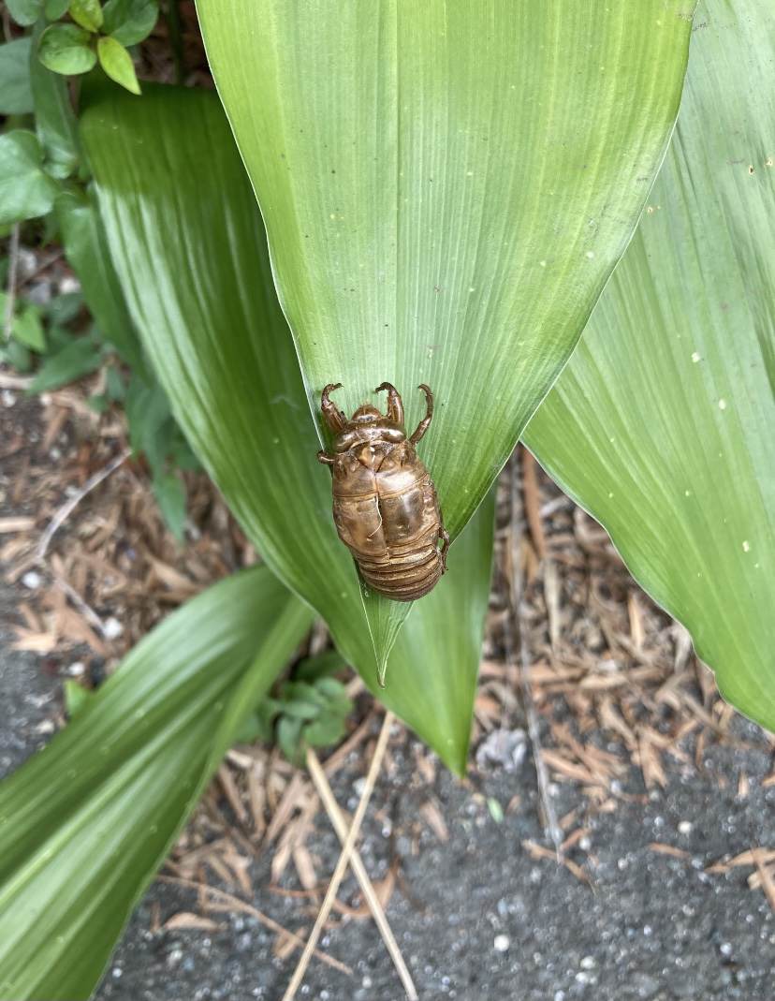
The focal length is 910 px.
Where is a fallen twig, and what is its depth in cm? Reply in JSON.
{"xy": [250, 910], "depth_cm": 25.1}
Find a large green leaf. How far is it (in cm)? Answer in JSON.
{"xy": [257, 388], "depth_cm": 18.2}
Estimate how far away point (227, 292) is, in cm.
18.1
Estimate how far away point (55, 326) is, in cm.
24.7
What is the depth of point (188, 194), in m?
0.18
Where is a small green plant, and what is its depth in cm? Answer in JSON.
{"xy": [304, 709], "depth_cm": 24.3}
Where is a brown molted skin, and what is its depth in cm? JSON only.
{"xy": [386, 496], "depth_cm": 15.9}
